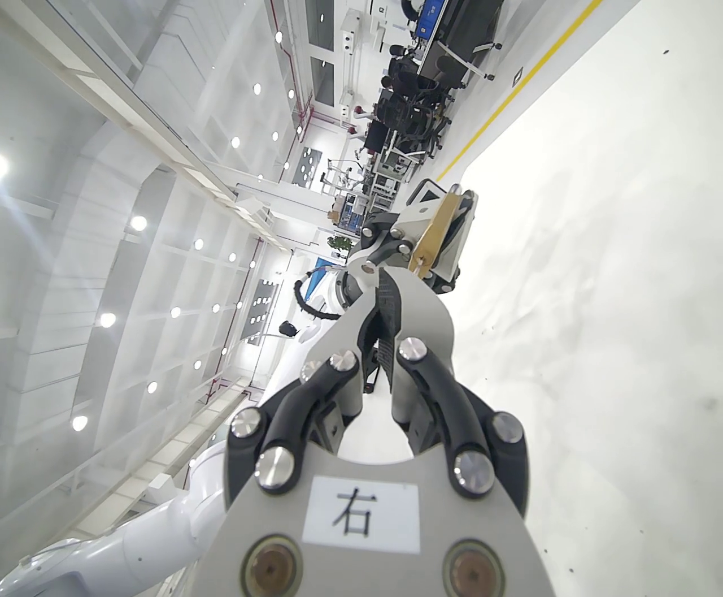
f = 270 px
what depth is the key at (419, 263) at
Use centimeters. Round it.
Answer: 22 centimeters.
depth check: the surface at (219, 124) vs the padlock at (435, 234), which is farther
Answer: The surface at (219, 124).
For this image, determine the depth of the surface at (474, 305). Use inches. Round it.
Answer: 16 inches.
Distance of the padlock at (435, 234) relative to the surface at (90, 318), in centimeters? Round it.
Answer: 453 centimeters.
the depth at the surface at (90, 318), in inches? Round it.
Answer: 121 inches.
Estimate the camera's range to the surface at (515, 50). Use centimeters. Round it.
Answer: 237 centimeters.
